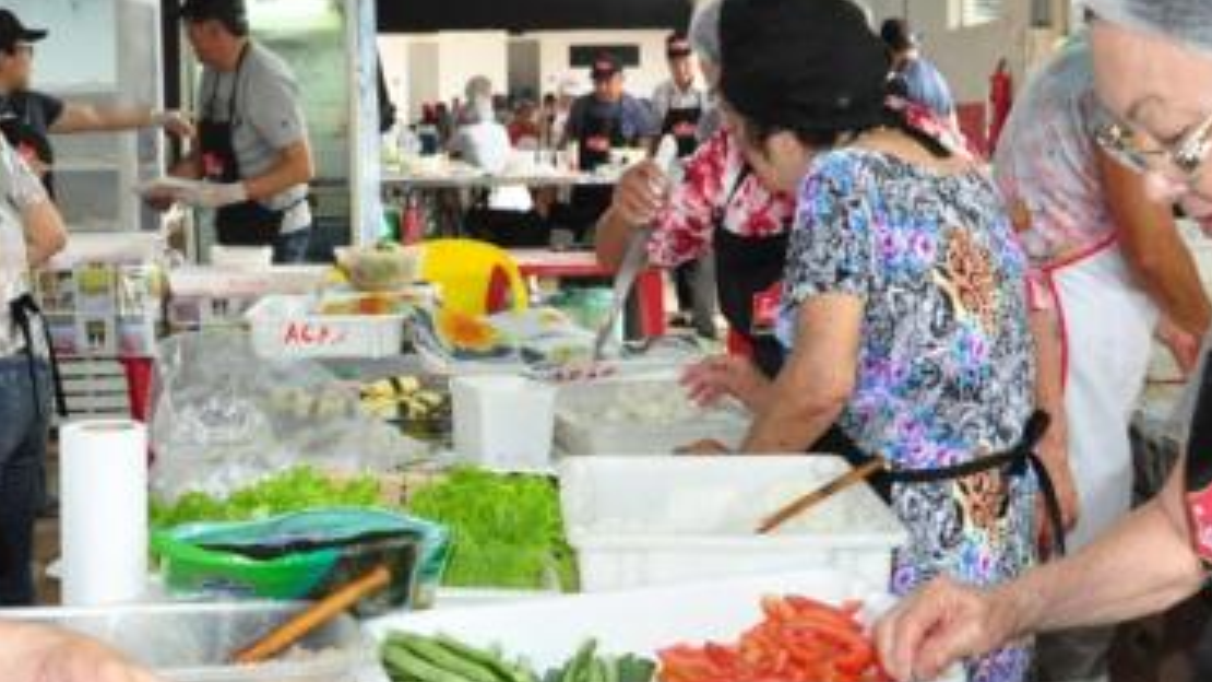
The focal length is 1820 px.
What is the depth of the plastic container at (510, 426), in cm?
352.9
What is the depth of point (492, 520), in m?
2.895
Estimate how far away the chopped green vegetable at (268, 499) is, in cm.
308.6
